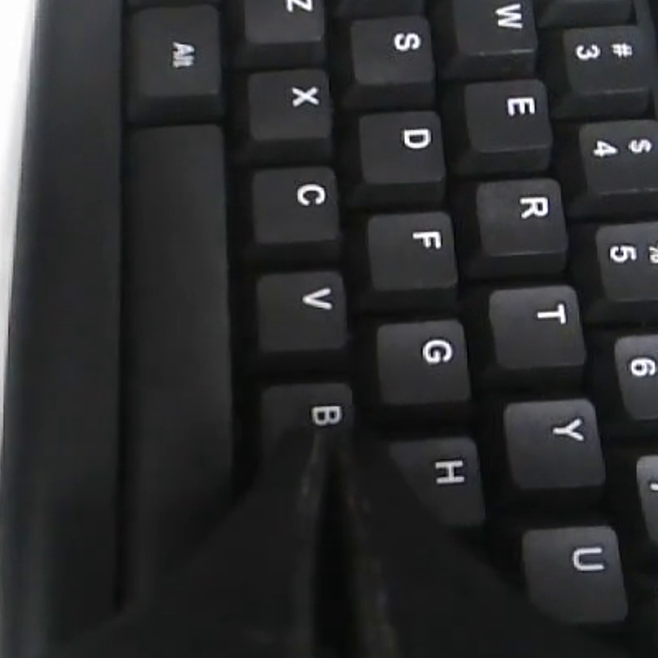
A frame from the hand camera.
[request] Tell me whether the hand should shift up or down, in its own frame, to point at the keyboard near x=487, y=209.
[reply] Up
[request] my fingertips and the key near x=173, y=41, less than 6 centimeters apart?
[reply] Nope
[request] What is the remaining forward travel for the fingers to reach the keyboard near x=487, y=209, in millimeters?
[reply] 33 millimeters
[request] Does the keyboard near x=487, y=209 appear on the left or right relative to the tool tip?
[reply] Right
